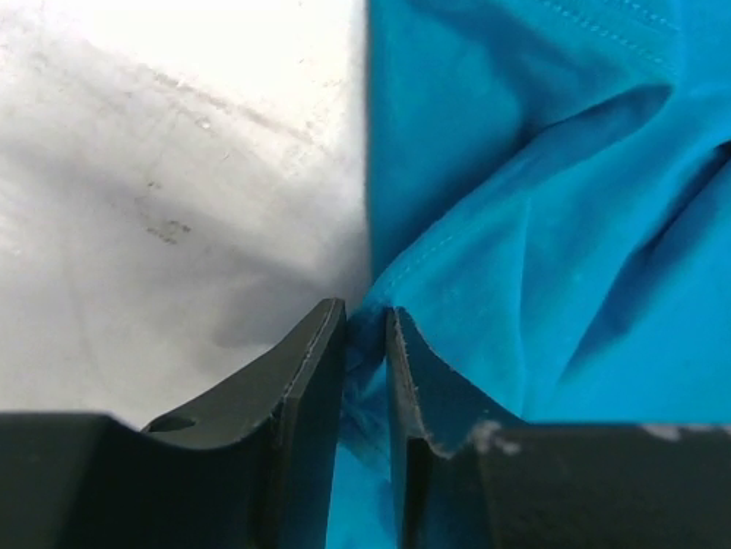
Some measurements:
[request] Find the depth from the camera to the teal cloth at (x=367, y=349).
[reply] 16.2 cm.
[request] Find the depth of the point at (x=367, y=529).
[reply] 20.3 cm.
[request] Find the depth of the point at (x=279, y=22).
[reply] 13.2 cm.
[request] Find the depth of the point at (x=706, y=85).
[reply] 20.8 cm.
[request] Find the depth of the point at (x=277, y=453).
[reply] 6.8 cm.
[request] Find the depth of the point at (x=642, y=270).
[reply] 22.7 cm.
